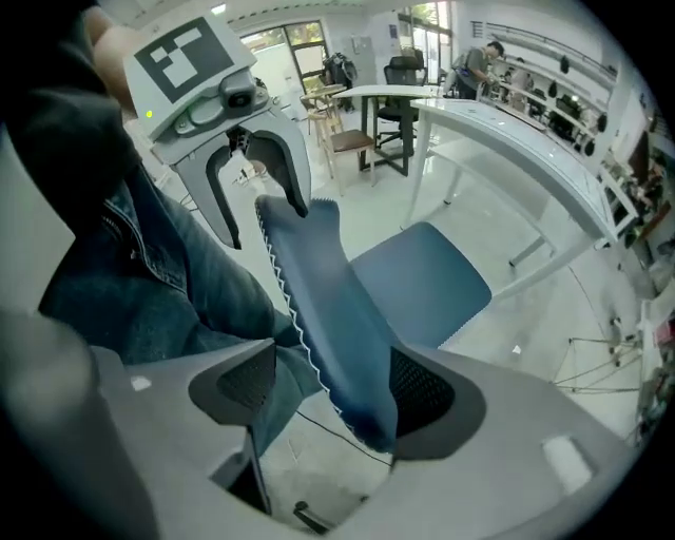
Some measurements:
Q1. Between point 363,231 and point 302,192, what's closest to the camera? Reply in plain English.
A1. Pretty sure it's point 302,192.

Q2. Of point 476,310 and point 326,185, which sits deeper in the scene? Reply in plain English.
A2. Point 326,185, I'd say.

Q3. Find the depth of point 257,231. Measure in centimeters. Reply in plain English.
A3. About 134.3 cm.

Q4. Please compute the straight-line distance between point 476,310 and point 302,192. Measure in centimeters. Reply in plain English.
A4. I get 56.0 cm.

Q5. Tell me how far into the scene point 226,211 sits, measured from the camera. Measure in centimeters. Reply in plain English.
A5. It's about 11.6 cm away.

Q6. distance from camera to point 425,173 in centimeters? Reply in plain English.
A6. Depth: 132.0 cm.

